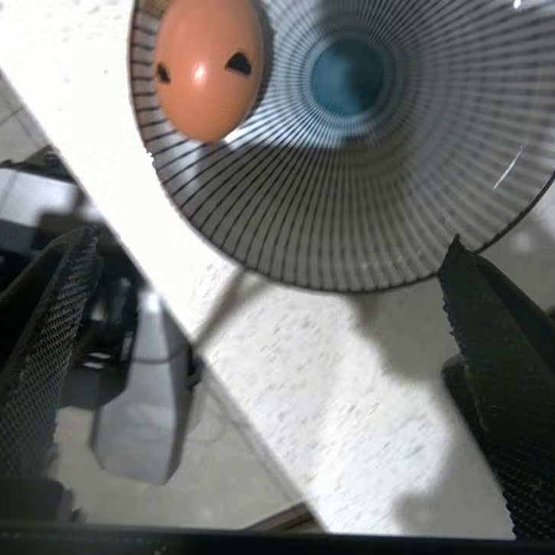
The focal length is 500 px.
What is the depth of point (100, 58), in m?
0.218
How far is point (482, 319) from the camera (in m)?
0.105
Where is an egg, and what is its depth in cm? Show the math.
Position in the image: (208, 68)
Edge pixels: (153, 71), (264, 71)
Size in pixels = 264 - 153 = 111 px
Real size ~ 4.1 cm
Distance = focal length * real size / size in pixels = 500 * 4.1 / 111 = 18.5 cm
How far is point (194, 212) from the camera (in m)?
0.217
